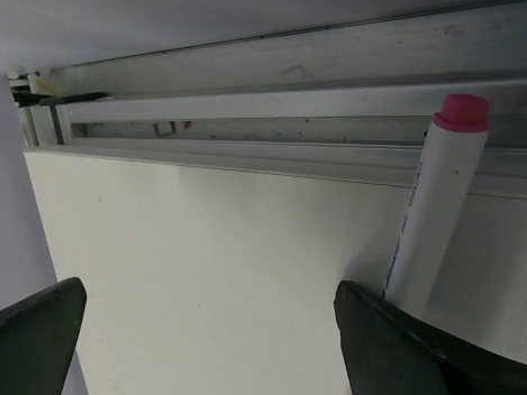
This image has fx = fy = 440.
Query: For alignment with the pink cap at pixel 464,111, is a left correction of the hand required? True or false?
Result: false
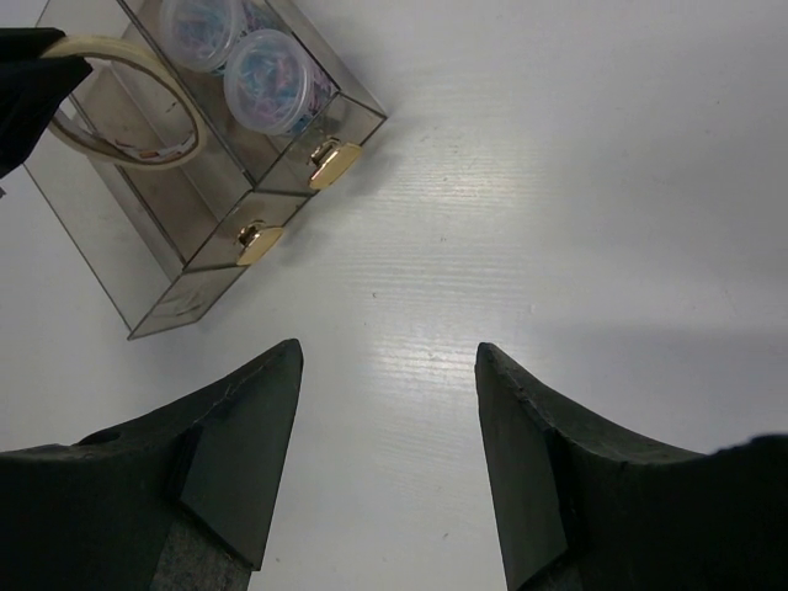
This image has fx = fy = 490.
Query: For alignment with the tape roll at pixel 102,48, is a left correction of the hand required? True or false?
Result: true
